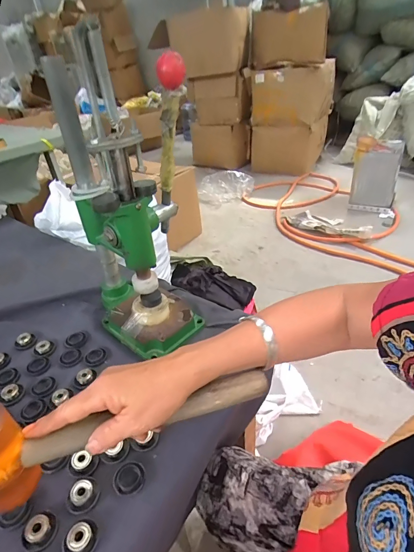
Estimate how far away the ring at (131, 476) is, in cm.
35.2
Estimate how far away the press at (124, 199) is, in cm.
45.1
